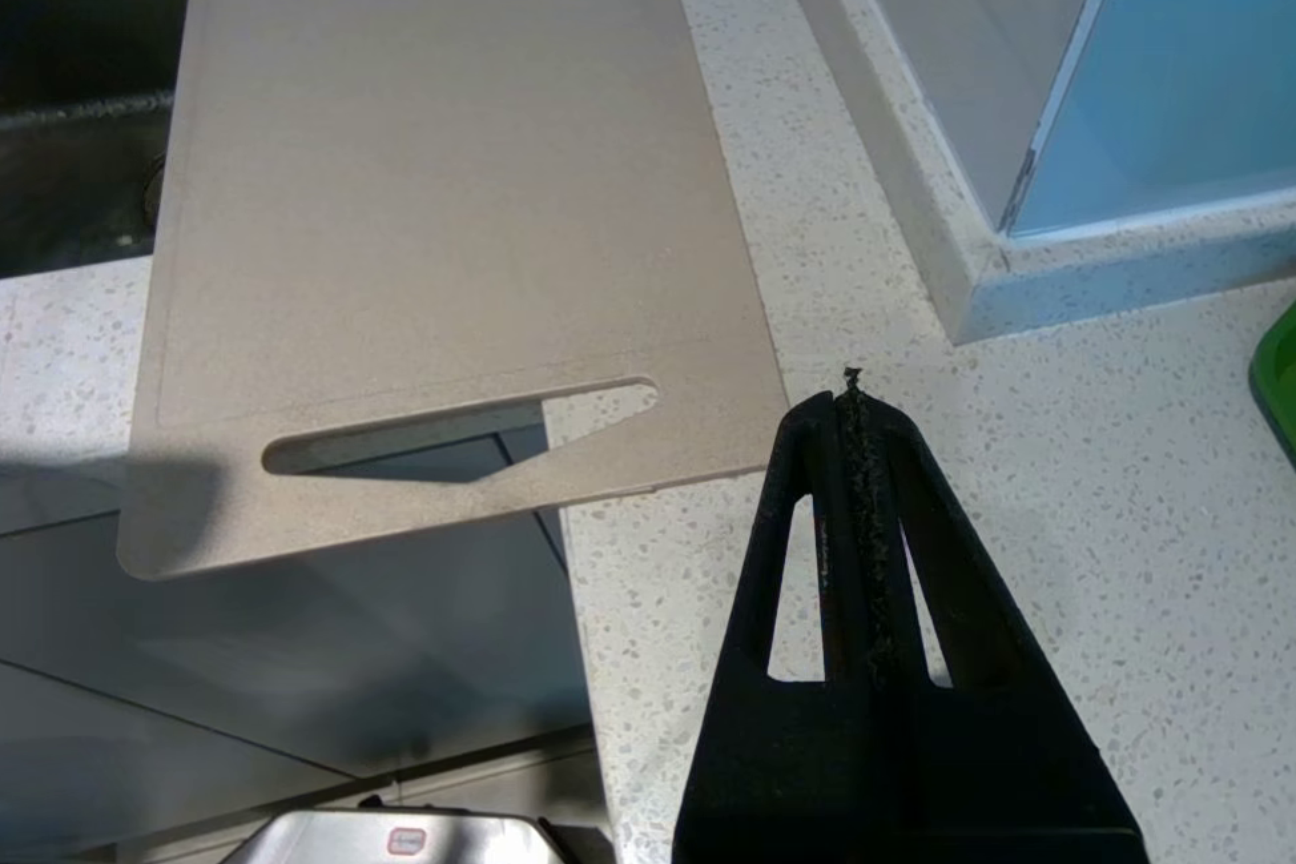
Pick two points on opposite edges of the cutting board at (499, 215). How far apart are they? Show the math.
True span: about 25.9 cm
Endpoints: (151, 278), (725, 175)
Apparent span = sqrt((725 - 151)^2 + (278 - 175)^2) = 583 px
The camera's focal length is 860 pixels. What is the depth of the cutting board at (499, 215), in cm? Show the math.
Depth = focal length * true span / apparent span = 860 * 25.9 / 583 = 38.2 cm
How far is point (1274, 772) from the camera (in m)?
0.29
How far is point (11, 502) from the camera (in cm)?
34.7
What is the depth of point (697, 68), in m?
0.44
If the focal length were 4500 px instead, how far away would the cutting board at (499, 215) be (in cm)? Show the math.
Depth = focal length * true span / apparent span = 4500 * 25.9 / 583 = 199.9 cm
